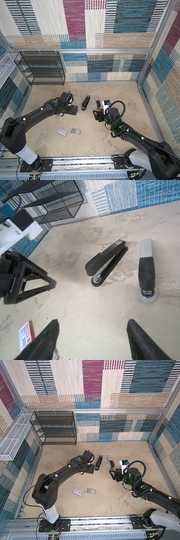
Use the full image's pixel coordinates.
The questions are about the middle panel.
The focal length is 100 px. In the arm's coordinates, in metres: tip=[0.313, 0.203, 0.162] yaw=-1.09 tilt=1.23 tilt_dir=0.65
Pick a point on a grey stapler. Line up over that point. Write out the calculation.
Grey stapler: pixel (146, 270)
Going straight down, the gripper lands at: (123, 345)
Gap right in the picture ≈ 0.077 m
Gap up in the picture ≈ 0.098 m
Picture right, in the arm's axes = (cos(yaw), sin(yaw)) = (cos(-1.09), sin(-1.09)) = (0.462, -0.887)
Picture up, in the arm's axes = (-sin(yaw), cos(yaw)) = (0.887, 0.462)
Move = gap right · picture right + gap up · picture up = 0.077 · (0.462, -0.887) + 0.098 · (0.887, 0.462) = (0.122, -0.023) m
Target = tip + move = (0.313, 0.203) + (0.122, -0.023) = (0.435, 0.180) m
Length of the move = √(0.122² + (-0.023)²) = 0.124 m
Lined up before the move (within 0.02 m)? 0.124 ≥ 0.02, so no
